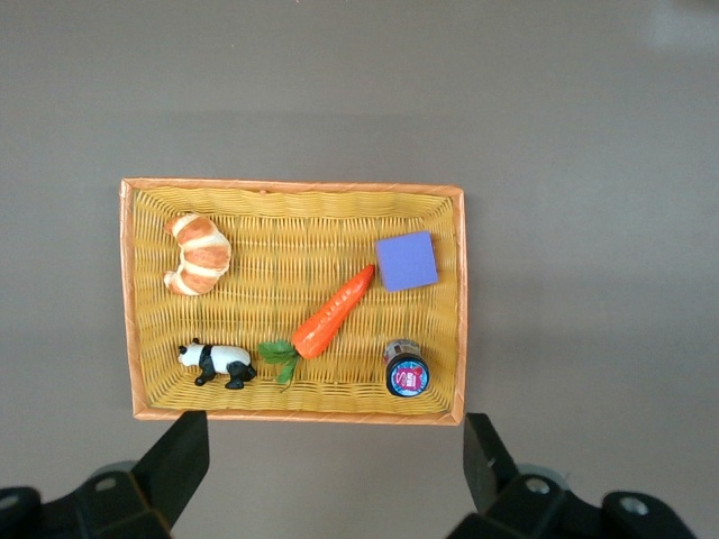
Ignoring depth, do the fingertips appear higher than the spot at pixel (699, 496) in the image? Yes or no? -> Yes
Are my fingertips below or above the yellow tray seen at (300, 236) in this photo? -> Below
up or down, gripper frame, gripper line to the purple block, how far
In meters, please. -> 0.052 metres up
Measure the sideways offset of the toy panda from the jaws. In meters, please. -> 0.159 metres left
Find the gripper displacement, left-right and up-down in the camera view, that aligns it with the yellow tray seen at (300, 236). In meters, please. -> 0.070 metres left and 0.076 metres up
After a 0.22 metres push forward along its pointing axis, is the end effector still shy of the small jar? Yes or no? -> Yes
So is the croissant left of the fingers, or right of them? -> Left
